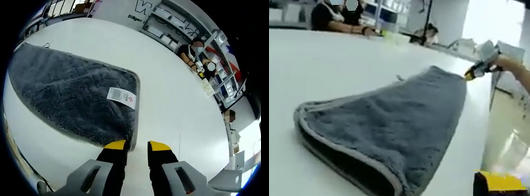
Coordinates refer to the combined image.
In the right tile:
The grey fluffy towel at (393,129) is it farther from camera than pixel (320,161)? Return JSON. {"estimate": true}
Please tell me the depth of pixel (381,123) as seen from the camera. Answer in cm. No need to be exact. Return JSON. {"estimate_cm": 26}
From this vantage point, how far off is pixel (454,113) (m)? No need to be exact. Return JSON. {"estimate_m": 0.40}
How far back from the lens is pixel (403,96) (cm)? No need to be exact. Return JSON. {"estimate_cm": 39}
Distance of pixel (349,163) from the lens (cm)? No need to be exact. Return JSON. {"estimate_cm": 18}
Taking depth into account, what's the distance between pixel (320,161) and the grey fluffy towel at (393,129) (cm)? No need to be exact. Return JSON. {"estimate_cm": 10}
